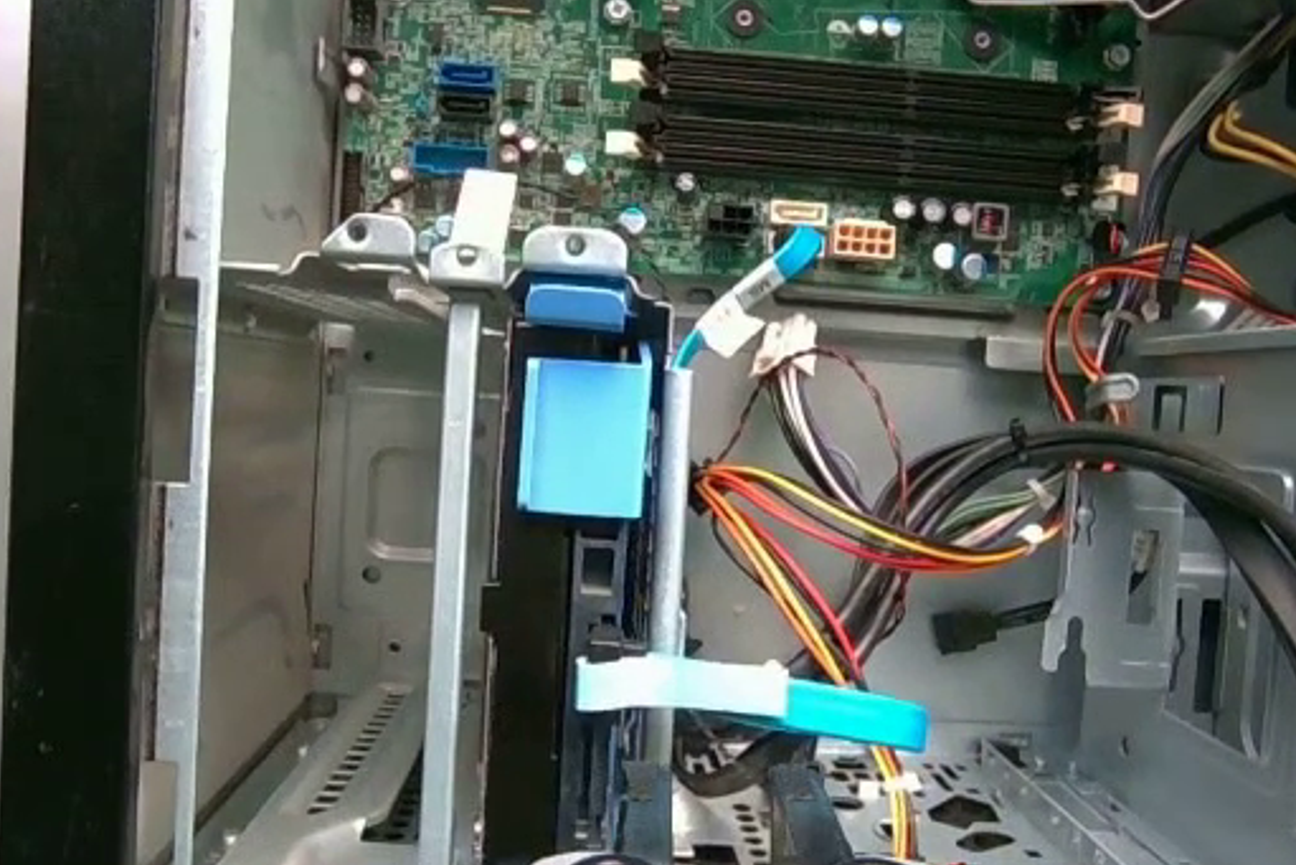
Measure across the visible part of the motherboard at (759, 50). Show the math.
Real span ≈ 24.3 cm
Opposite edges: (343, 36), (1131, 63)
Span in pixels = sqrt((1131 - 343)^2 + (63 - 36)^2) = 788 px
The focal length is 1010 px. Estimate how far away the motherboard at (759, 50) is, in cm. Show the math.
Distance from the camera = focal length * real span / span in pixels = 1010 * 24.3 / 788 = 31.1 cm
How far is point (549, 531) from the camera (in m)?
0.174
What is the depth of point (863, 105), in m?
0.306
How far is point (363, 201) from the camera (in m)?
0.304
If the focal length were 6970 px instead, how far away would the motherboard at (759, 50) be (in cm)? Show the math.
Distance from the camera = focal length * real span / span in pixels = 6970 * 24.3 / 788 = 214.9 cm
